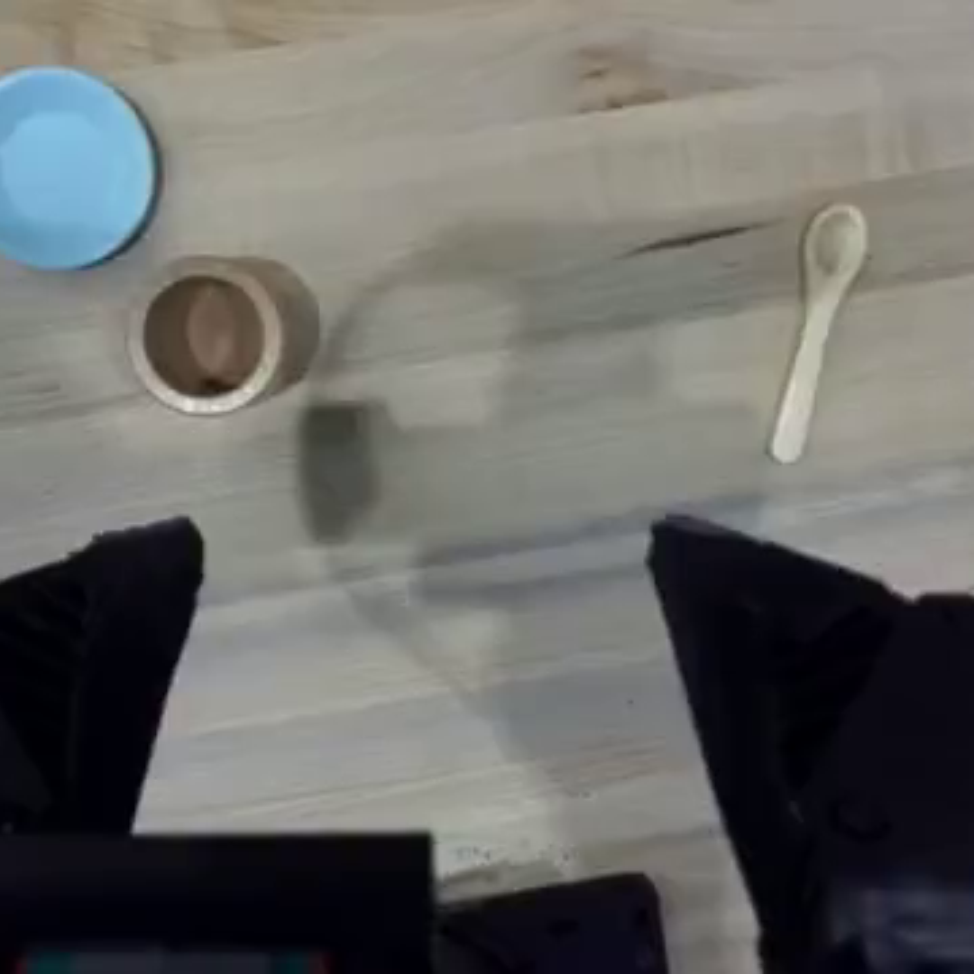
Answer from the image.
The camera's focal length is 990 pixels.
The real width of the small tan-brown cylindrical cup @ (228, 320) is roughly 5.6 cm.
